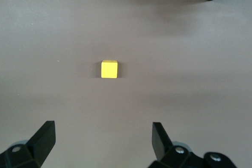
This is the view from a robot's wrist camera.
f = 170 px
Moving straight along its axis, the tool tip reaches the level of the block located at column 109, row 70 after 0.352 m.
